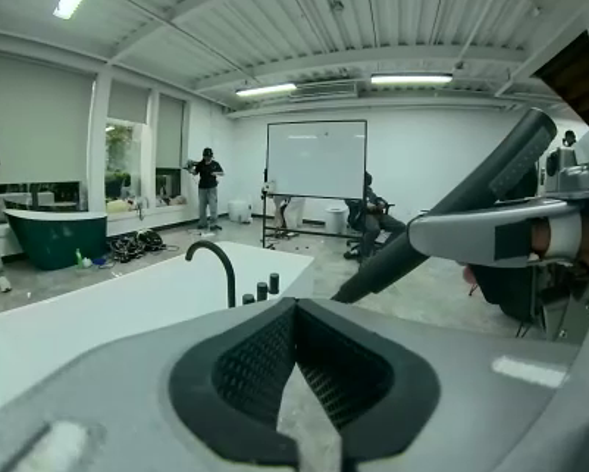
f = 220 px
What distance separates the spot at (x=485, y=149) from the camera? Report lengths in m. around 3.10 m
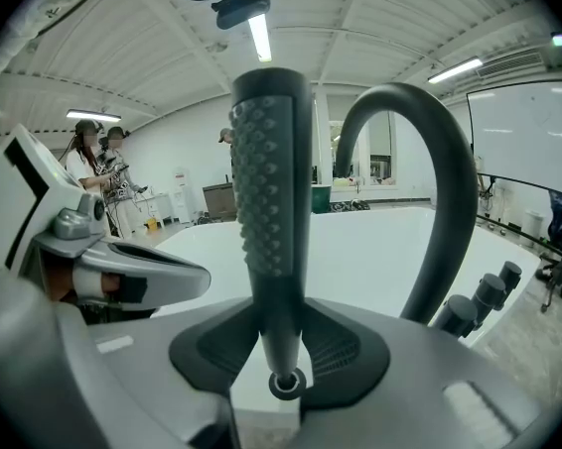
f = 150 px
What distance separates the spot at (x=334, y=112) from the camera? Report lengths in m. around 2.62 m
